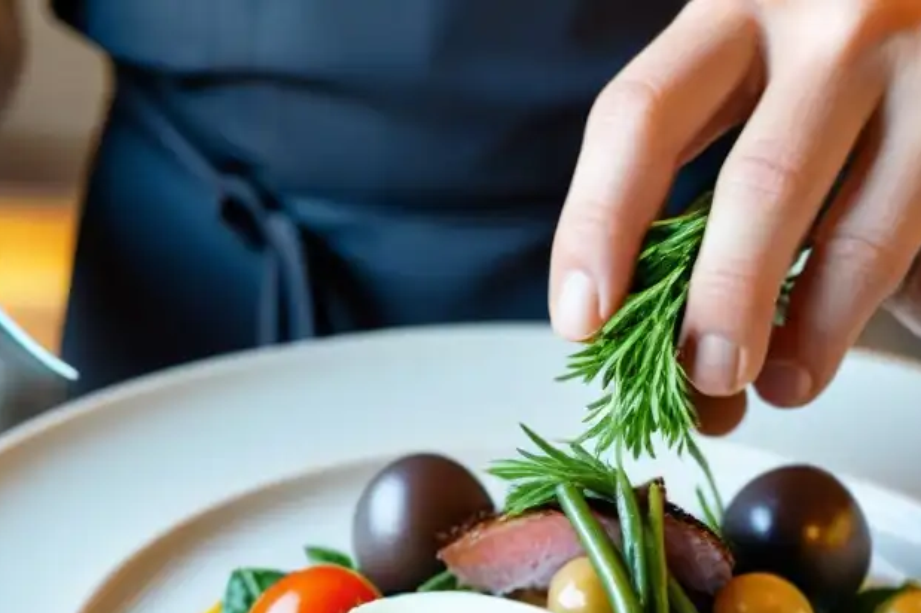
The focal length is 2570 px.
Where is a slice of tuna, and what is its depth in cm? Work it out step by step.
Position in the image: (560, 545)
Edge pixels: (441, 554), (729, 554)
Size in pixels = 729 − 441 = 288 px
Physical size ≈ 6.1 cm
Distance from the camera = focal length × physical size / size in pixels = 2570 × 6.1 / 288 = 54.4 cm
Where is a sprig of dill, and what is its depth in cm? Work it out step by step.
Position in the image: (634, 378)
Edge pixels: (543, 503), (710, 195)
Size in pixels = √((710 − 543)² + (503 − 195)²) = 350 px
Physical size ≈ 7.1 cm
Distance from the camera = focal length × physical size / size in pixels = 2570 × 7.1 / 350 = 52.1 cm
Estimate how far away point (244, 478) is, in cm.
63.7
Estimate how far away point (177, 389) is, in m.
0.662
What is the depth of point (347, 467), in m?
0.642
